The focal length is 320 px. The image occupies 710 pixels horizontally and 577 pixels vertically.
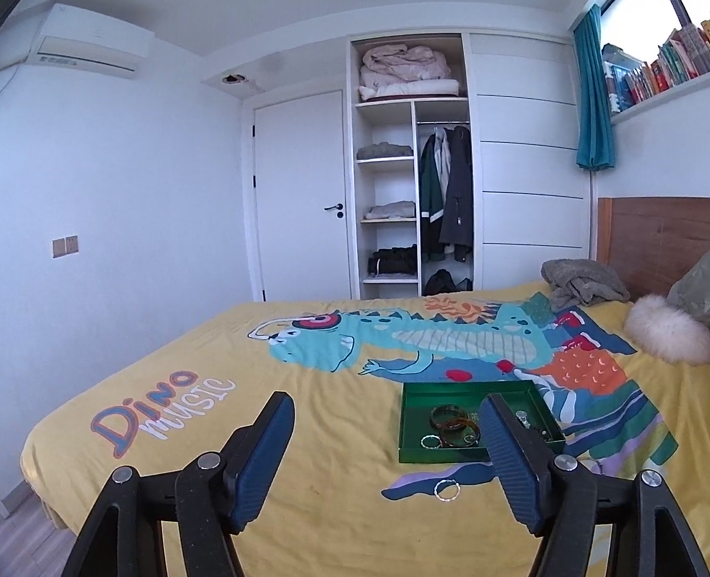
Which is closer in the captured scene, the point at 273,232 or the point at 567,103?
the point at 567,103

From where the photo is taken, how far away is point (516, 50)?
1363 mm

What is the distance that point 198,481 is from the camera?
6.8 centimetres

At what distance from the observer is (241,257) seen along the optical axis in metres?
2.700

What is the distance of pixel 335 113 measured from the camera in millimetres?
2310

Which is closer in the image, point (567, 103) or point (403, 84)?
point (567, 103)

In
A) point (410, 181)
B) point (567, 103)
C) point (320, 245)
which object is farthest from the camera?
point (320, 245)

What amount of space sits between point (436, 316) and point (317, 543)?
949 millimetres

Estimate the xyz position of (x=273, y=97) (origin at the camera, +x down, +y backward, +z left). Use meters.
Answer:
(-1.683, -2.414, 0.748)

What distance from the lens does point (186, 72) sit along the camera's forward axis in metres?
1.756

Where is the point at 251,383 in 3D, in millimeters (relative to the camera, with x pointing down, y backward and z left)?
(241, -783, 274)

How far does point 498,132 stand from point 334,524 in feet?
6.218

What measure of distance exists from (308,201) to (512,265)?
5.365ft

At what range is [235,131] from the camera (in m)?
2.470

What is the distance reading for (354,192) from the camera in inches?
73.53

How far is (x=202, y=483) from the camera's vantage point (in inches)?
2.66

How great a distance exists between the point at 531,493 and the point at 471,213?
6.015 feet

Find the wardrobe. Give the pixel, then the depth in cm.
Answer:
(411,164), 194.0 cm
